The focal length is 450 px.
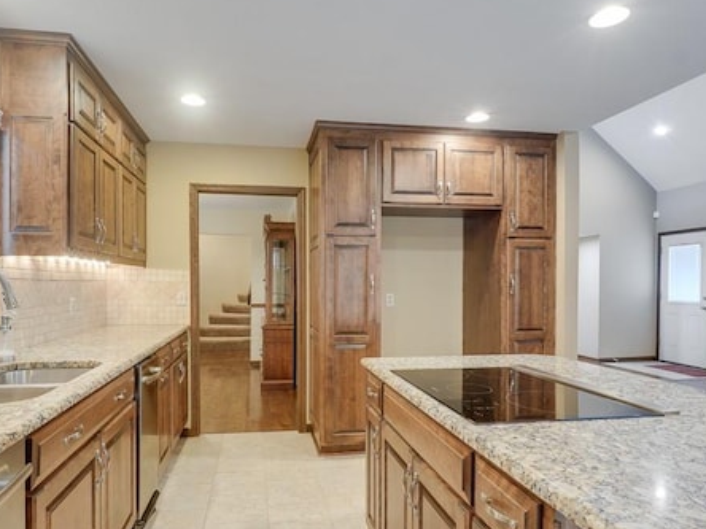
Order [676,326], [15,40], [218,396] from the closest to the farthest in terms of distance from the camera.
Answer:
[15,40]
[218,396]
[676,326]

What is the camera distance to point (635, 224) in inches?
304

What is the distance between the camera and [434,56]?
8.17ft

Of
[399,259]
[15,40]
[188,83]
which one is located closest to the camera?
[15,40]

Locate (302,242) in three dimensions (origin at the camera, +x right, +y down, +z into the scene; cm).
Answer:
(-46, -19, 403)

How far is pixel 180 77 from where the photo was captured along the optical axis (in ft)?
8.57

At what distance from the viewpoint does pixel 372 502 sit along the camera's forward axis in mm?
2047

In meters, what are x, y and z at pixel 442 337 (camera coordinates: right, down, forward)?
(0.78, 0.66, 4.05)

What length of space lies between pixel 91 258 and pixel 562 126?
337 centimetres

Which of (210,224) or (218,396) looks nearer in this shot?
(218,396)

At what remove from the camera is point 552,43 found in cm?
240

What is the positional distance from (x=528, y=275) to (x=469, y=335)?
0.73m

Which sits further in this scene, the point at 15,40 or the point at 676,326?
the point at 676,326

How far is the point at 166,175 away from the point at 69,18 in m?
1.73

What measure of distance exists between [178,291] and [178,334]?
624 mm

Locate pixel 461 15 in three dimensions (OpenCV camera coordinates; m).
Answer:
(0.48, -1.11, 2.13)

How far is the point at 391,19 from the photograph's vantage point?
214 centimetres

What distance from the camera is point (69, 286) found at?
2.81 m

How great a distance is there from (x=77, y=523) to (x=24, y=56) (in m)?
2.12

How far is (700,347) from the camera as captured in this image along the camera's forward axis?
22.9ft

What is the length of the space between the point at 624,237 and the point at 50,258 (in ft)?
26.2

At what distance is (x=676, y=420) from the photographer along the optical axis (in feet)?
4.09

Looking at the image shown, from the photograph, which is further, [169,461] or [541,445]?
[169,461]
